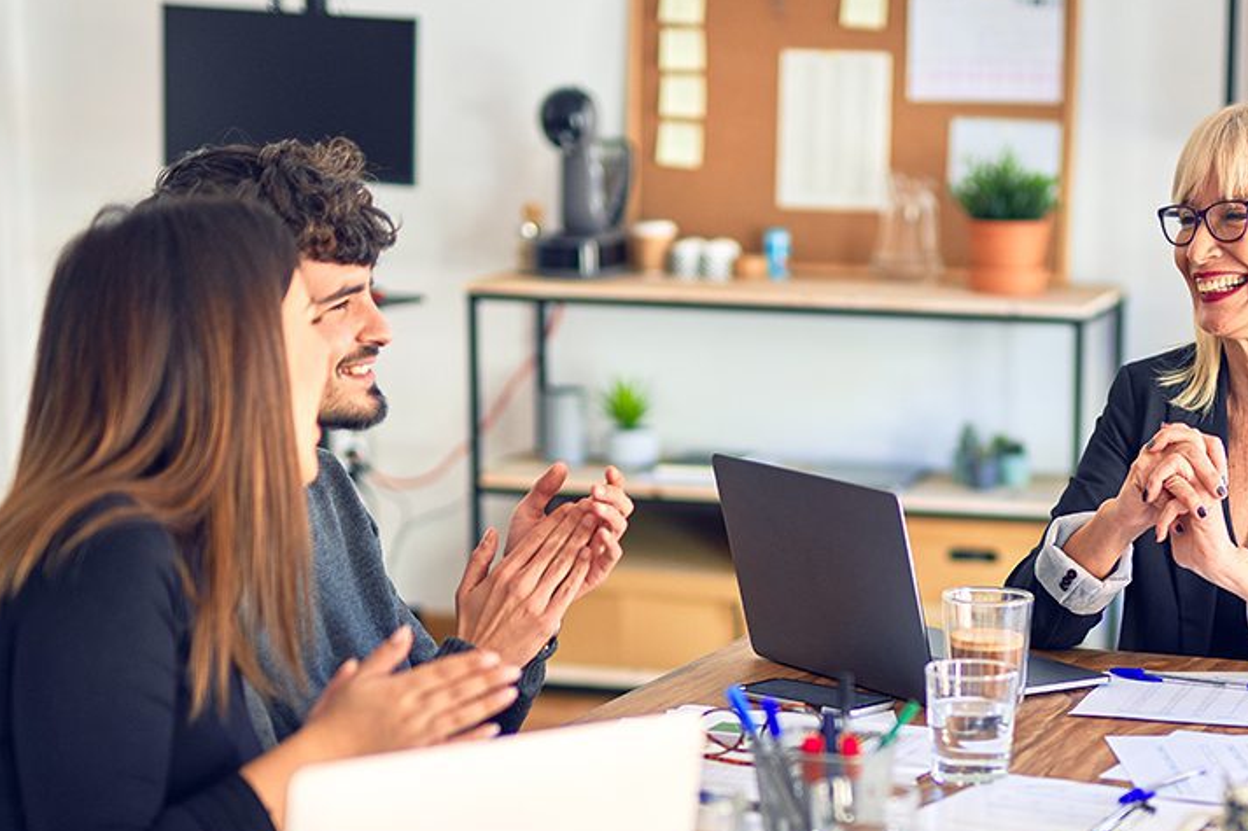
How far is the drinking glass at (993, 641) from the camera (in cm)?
206.4
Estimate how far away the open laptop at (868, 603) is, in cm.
217.0
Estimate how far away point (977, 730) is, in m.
1.905
